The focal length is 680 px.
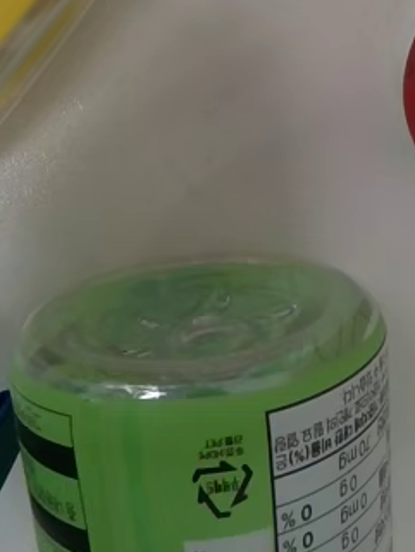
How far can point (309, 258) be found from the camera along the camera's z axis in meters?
0.154

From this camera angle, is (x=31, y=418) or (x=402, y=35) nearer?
(x=31, y=418)

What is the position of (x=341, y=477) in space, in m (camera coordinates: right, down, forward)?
(0.020, 0.029, 0.100)

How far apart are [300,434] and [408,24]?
0.096 m

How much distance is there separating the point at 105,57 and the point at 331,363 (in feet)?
0.256

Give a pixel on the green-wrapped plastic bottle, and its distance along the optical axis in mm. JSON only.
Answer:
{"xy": [207, 516], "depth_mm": 94}

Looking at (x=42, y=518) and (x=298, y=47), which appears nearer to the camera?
(x=42, y=518)

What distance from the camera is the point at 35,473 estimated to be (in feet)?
0.351

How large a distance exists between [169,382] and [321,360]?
2.1cm

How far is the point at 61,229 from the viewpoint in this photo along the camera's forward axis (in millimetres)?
144

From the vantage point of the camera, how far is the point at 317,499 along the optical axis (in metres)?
0.098

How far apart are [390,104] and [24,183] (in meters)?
0.080

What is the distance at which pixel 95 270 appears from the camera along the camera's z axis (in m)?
0.148

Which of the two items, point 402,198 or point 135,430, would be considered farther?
point 402,198

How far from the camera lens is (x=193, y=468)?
0.092 m

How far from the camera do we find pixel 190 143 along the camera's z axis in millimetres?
142

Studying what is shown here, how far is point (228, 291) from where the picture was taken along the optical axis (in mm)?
133

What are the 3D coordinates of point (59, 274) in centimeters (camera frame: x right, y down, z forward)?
(-3.1, -0.1, 14.7)
